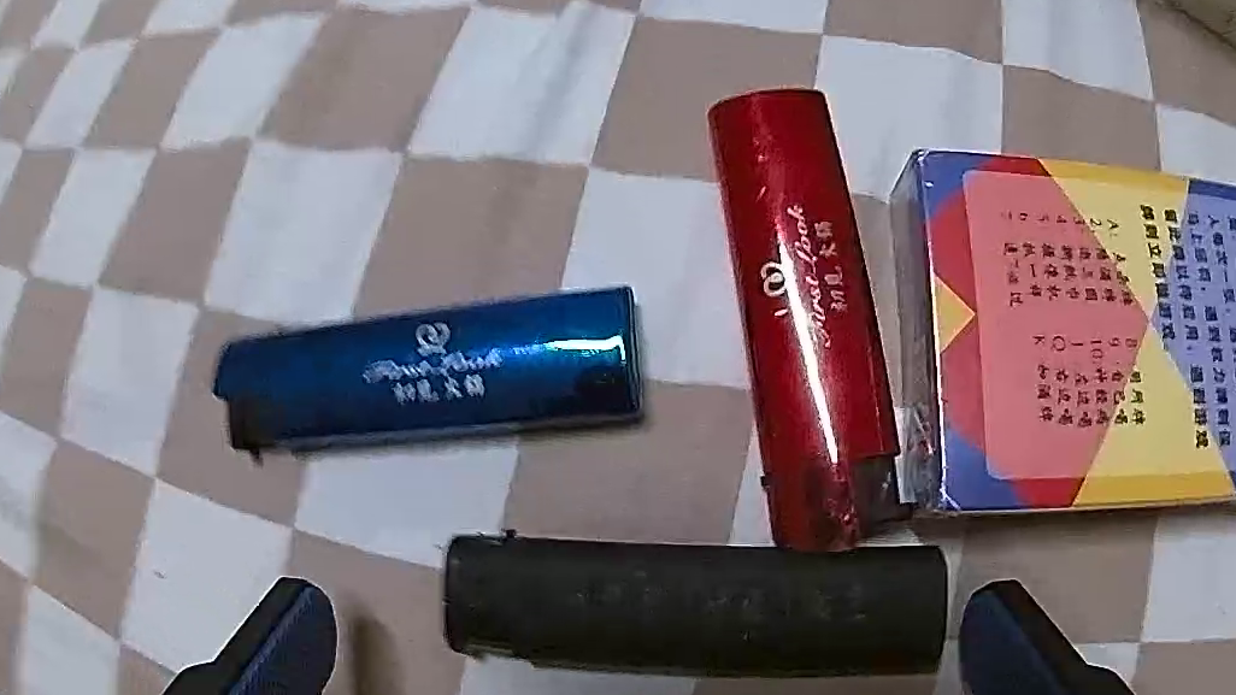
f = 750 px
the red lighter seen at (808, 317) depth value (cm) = 12
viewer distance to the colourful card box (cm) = 10
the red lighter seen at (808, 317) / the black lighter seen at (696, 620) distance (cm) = 5
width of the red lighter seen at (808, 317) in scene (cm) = 2
